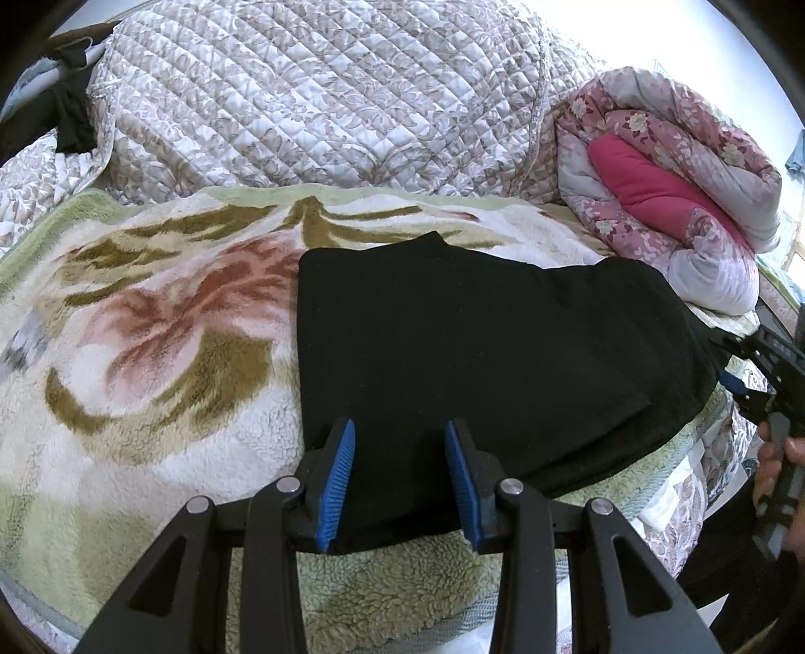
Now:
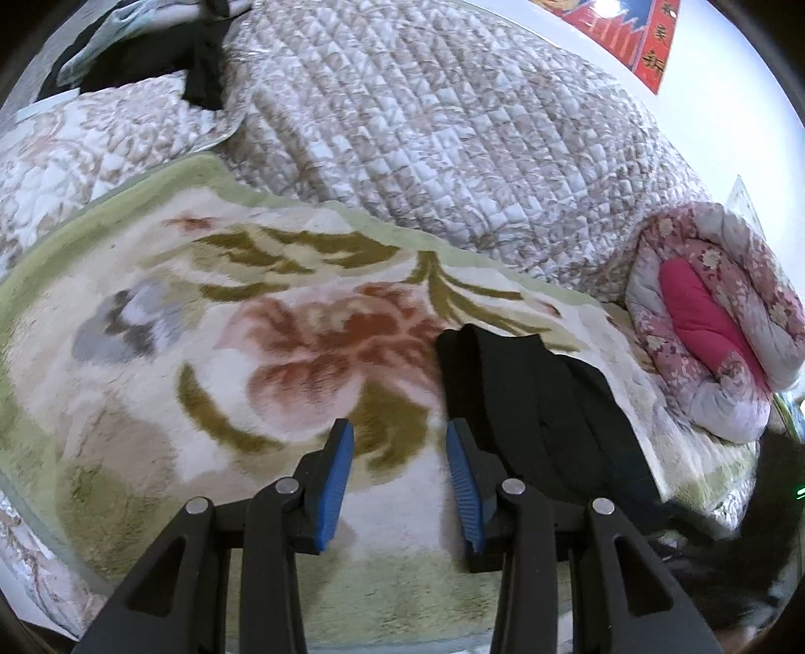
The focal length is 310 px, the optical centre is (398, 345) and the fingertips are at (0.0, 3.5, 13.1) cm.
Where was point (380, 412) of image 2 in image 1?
[211, 358]
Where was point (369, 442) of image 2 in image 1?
[195, 393]
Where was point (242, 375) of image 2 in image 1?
[101, 364]
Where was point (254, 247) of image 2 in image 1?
[118, 249]
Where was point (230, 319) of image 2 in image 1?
[91, 318]
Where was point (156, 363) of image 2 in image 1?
[28, 373]
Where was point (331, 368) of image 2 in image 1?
[179, 331]
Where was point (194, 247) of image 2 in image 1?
[63, 267]
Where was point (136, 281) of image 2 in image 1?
[26, 317]
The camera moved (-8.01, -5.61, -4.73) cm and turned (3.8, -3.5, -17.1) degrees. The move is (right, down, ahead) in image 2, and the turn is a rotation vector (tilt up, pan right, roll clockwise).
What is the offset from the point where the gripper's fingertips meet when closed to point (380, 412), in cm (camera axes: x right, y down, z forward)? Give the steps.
Match in image 1: (211, 358)
Lens distortion: too large to triangulate
Estimated depth ≈ 20.3 cm
Right of the camera = (x - centre x) × depth / focal length = (380 - 398) × 20.3 / 310 = -1.2 cm
Down from the camera = (y - centre y) × depth / focal length = (412 - 345) × 20.3 / 310 = 4.4 cm
Offset = (right, down, depth) - fingertips = (-1.2, 4.4, 20.3) - (0.0, 3.5, 13.1) = (-1.2, 0.9, 7.2) cm
Is that point where the fingertips would close? no
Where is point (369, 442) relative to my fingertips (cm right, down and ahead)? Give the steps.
Match in image 1: (195, 393)
Lens distortion: too large to triangulate
Estimated depth ≈ 18.4 cm
Right of the camera ≈ -1.8 cm
Down from the camera ≈ 6.0 cm
Offset = (right, down, depth) - fingertips = (-1.8, 6.0, 18.4) - (0.0, 3.5, 13.1) = (-1.8, 2.5, 5.3) cm
Is that point where the fingertips would close? no
